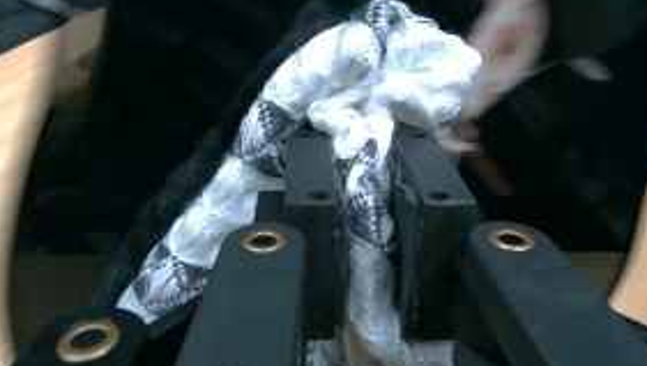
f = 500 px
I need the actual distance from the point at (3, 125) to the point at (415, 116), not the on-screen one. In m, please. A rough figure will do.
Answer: 0.37 m
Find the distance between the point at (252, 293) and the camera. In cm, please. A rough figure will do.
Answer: 6 cm
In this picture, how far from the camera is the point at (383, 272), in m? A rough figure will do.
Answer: 0.09 m
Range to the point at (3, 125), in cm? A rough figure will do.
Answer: 37 cm
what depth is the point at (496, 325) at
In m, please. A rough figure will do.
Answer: 0.06 m
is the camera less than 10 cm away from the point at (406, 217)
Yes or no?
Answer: Yes
